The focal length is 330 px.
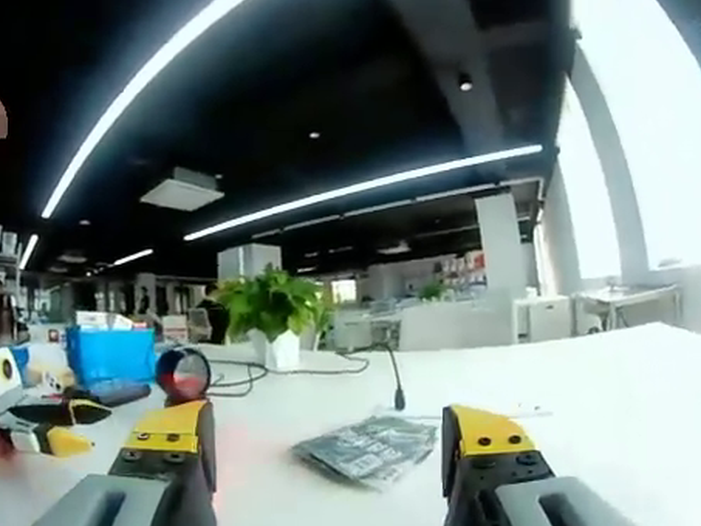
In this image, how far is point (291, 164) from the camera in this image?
375.3cm

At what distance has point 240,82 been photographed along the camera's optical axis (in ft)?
7.632

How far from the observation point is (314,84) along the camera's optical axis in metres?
2.454

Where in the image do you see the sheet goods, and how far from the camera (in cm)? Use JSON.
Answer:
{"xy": [369, 449], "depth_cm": 34.5}

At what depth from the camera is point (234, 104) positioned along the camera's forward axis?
2584 millimetres

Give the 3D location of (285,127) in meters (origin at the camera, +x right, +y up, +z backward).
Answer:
(-0.645, 1.349, -3.032)

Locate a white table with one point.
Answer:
(632, 412)

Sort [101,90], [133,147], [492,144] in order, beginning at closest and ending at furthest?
1. [101,90]
2. [133,147]
3. [492,144]

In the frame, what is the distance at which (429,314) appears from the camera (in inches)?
46.78

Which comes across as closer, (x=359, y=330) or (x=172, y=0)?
(x=172, y=0)

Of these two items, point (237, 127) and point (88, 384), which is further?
point (237, 127)

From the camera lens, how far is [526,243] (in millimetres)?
5604

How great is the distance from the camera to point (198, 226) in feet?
16.961

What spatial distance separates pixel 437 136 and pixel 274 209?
2554 mm

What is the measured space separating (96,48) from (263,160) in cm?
232.7

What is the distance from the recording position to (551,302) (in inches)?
95.98

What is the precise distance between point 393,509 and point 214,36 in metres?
2.605

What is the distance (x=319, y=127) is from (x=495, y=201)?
3458mm

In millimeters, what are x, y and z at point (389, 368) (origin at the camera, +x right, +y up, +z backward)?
(106, -288, -856)
